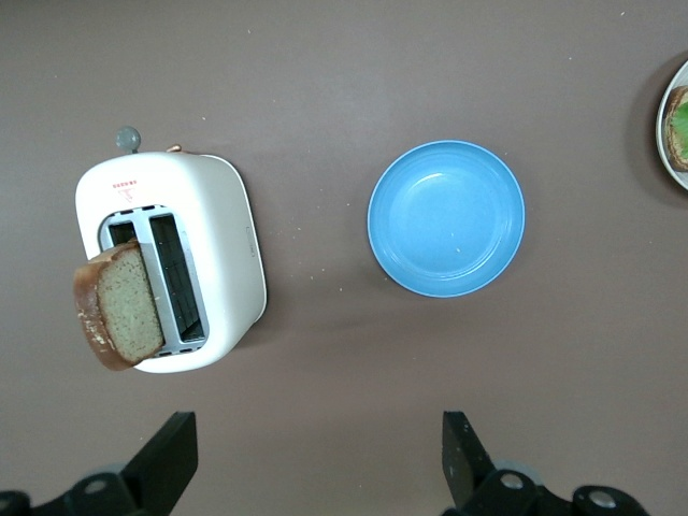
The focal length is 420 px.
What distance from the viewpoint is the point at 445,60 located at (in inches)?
20.13

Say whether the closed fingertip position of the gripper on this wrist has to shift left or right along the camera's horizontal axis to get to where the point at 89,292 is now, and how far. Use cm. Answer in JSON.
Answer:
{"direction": "left", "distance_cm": 20.1}

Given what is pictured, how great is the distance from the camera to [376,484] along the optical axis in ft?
2.062

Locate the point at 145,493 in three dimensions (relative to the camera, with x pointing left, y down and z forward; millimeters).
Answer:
(56, 64, 114)

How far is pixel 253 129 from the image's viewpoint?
0.532 m

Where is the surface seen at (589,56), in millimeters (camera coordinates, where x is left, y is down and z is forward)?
(-297, -253, 507)

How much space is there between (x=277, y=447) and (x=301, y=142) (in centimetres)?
44.2

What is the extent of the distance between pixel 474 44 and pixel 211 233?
38.8cm

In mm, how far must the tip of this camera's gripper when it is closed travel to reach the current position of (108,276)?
278

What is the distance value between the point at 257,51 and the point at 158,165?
22.2 centimetres

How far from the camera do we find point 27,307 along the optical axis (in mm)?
586

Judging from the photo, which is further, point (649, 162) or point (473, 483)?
point (649, 162)

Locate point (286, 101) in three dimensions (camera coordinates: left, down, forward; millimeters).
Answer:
(77, -203, 524)

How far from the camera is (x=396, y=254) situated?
549mm

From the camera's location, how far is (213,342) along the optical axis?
0.418m

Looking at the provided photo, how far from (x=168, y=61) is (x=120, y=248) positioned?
0.272m

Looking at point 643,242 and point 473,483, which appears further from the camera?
point 643,242

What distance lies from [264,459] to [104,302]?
1.282 feet

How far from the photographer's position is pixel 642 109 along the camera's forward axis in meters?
0.517

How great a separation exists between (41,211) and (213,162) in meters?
0.279

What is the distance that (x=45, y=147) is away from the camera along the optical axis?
0.542 metres

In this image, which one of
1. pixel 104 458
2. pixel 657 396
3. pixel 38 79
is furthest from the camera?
pixel 104 458

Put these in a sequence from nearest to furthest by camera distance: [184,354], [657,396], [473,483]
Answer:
[473,483], [184,354], [657,396]

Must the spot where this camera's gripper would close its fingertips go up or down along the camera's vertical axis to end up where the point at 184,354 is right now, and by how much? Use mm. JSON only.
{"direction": "down", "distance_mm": 31}

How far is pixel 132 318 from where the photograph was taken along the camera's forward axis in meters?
0.382

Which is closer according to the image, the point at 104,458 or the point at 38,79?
the point at 38,79

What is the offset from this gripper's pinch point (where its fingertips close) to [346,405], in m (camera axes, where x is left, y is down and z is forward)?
(-0.009, 0.146, 0.440)
